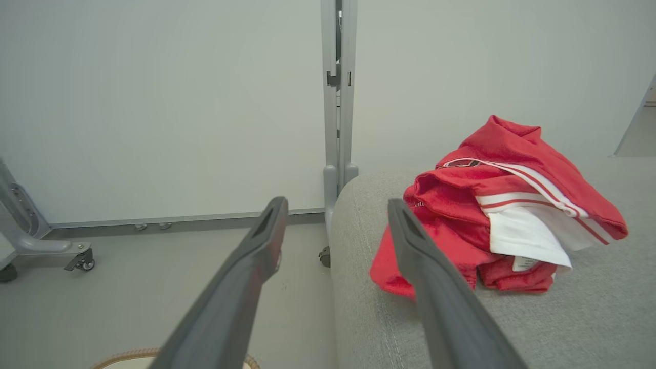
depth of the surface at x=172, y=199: 0.79 m.
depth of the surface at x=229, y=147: 0.73 m.
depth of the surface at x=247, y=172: 0.77 m.
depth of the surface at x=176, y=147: 0.71 m.
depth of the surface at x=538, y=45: 0.65 m.
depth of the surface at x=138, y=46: 0.58 m.
